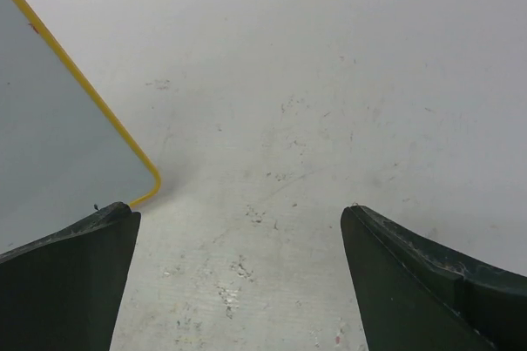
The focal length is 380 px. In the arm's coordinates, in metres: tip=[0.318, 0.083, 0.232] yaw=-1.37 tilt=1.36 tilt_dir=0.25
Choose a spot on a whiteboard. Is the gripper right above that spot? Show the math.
Whiteboard: at (10, 153)
Going straight down, the gripper lands at: (300, 297)
Error right in the picture ≈ -0.233 m
Error up in the picture ≈ 0.110 m
Picture right, in the arm's axes = (cos(yaw), sin(yaw)) = (cos(-1.37), sin(-1.37)) = (0.199, -0.980)
Picture up, in the arm's axes = (-sin(yaw), cos(yaw)) = (0.980, 0.199)
Move = error right × picture right + error up × picture up = -0.233 × (0.199, -0.980) + 0.110 × (0.980, 0.199) = (0.061, 0.250) m
Target = tip + move = (0.318, 0.083) + (0.061, 0.250) = (0.379, 0.333) m
Distance to move = √(0.061² + 0.250²) = 0.257 m
Lined up (within 0.02 m)? 0.257 ≥ 0.02, so no
